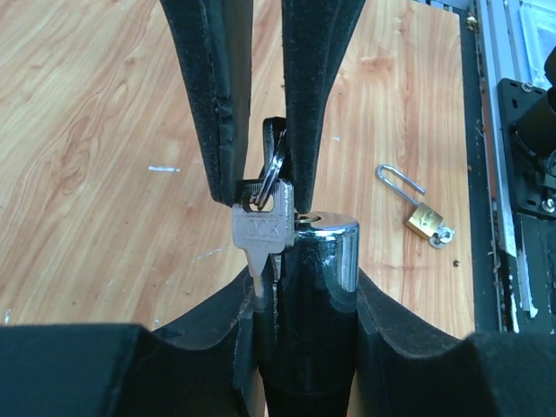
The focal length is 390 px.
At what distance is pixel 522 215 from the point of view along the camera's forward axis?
38.5 centimetres

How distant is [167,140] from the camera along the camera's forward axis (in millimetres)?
368

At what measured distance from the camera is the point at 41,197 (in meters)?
0.32

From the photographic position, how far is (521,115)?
0.45 metres

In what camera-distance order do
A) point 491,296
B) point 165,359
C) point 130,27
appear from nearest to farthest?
point 165,359 < point 491,296 < point 130,27

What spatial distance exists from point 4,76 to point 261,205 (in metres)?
0.40

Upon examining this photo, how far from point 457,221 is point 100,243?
1.052 ft

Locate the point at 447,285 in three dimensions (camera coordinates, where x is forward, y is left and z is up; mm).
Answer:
(334, -152, -69)

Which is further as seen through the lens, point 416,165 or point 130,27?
point 130,27

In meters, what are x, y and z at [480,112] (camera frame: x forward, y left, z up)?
(0.465, -0.253, 0.120)

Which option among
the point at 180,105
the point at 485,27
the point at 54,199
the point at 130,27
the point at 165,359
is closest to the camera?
the point at 165,359

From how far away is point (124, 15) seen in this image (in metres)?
0.44

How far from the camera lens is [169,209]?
0.33 metres

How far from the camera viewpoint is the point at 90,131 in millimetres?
361

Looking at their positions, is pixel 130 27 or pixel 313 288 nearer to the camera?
pixel 313 288

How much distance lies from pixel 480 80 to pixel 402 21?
0.435 ft

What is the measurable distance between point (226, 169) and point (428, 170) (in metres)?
0.36

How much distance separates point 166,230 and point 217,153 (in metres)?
0.26

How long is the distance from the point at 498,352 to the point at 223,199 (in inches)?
2.59

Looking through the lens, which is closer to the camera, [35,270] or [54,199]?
[35,270]

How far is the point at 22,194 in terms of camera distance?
1.060 feet

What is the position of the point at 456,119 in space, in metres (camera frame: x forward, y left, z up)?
(0.439, -0.209, 0.105)

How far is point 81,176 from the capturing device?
0.34 meters
